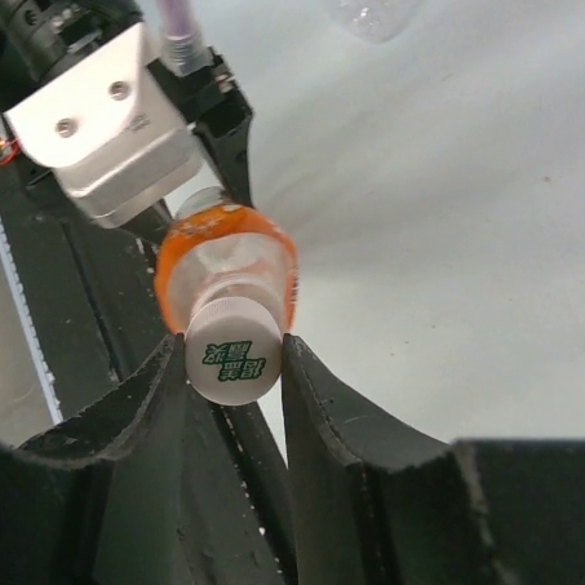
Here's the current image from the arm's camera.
**Question:** How far are the pincers' tips from the orange bottle? Tell me briefly.
**Answer:** I'd put it at 39 millimeters.

**Question:** From the camera, how far is the white cap at (231,337)? Tell me briefly.
**Answer:** 139 millimeters from the camera.

**Question:** What lateral offset separates the white cap at (231,337) from the gripper's fingertips? Tell me briefly.
**Answer:** 1 millimeter left or so.

